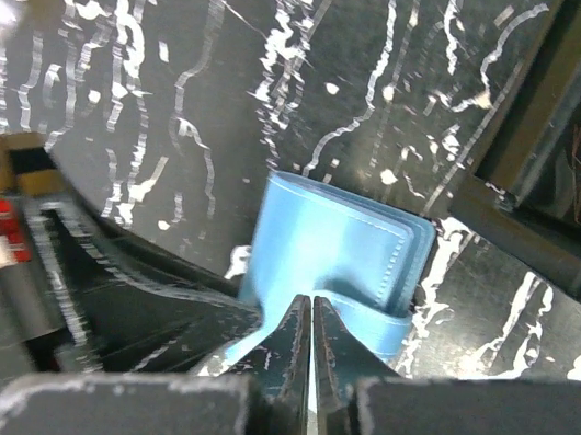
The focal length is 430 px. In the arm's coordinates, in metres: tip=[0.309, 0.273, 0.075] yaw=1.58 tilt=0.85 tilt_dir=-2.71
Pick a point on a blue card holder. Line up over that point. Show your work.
Blue card holder: pixel (333, 243)
Spot straight below the gripper: (355, 288)
Gap right in the image: about -0.010 m
Gap up in the image: about 0.019 m
Image right, in the arm's axes = (cos(yaw), sin(yaw)) = (cos(1.58), sin(1.58)) = (-0.009, 1.000)
Image up, in the arm's axes = (-sin(yaw), cos(yaw)) = (-1.000, -0.009)
Move = gap right * image right + gap up * image up = -0.010 * (-0.009, 1.000) + 0.019 * (-1.000, -0.009) = (-0.019, -0.010) m
Goal = tip + move = (0.309, 0.273) + (-0.019, -0.010) = (0.290, 0.263) m
Distance to move = sqrt((-0.019)^2 + (-0.010)^2) = 0.021 m
Lined up before moving (within 0.02 m)? 0.021 >= 0.02, so no
